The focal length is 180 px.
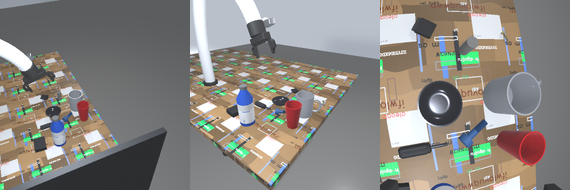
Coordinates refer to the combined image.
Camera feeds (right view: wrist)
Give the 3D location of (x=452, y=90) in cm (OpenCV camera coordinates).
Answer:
(-4.7, -1.0, 36.7)

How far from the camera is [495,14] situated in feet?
1.422

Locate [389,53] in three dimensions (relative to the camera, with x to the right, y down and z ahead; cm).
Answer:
(-17.5, -8.6, 33.7)

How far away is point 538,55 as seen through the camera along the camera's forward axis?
134.7 cm

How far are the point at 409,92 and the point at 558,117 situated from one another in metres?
1.357

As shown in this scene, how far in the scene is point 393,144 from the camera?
1.084 feet

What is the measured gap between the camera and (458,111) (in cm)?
36.5

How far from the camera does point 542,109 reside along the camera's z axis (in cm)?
132.9

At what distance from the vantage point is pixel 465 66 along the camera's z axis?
39.7cm

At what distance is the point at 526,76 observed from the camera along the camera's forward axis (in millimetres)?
347

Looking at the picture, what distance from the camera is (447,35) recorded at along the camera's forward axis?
0.384 m
